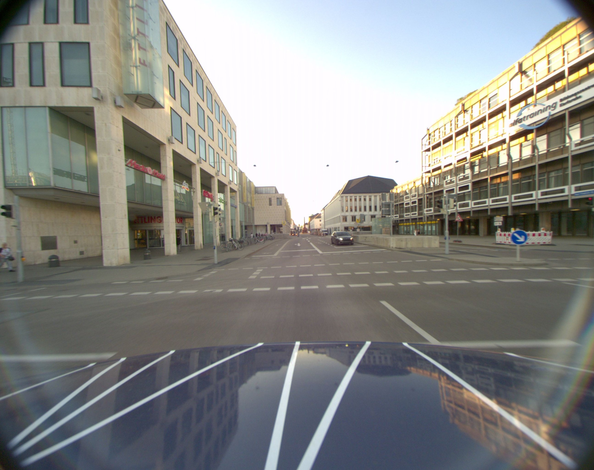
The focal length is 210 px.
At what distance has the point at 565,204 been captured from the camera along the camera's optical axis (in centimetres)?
2056

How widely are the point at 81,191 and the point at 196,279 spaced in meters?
11.9

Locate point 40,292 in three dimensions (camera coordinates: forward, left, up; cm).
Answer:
(721, 890, -191)

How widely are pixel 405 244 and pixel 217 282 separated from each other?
44.7ft

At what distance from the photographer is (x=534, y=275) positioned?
685cm

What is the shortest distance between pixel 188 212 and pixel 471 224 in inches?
1958

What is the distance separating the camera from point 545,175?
2218cm

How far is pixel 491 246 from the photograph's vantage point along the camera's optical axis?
17.3 m

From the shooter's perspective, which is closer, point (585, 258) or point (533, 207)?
point (585, 258)

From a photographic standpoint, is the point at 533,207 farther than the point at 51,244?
Yes

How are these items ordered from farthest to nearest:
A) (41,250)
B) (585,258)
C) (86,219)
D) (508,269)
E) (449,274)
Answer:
(86,219) > (41,250) > (585,258) > (508,269) > (449,274)

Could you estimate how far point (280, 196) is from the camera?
67279 mm

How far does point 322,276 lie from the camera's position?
26.3 ft

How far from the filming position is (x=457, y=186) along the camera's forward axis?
31784 mm

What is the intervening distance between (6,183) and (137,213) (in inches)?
456

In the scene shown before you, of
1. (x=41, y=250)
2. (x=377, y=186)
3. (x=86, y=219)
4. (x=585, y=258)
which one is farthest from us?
(x=377, y=186)

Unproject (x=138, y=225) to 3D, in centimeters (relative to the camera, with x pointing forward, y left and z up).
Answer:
(2548, 1953, 148)

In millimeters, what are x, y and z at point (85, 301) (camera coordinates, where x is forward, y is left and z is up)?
(5924, 6042, -1815)

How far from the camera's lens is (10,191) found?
470 inches

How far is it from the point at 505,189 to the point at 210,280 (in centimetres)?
3645

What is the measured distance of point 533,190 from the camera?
2324 centimetres

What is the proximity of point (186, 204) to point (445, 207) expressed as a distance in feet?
87.7
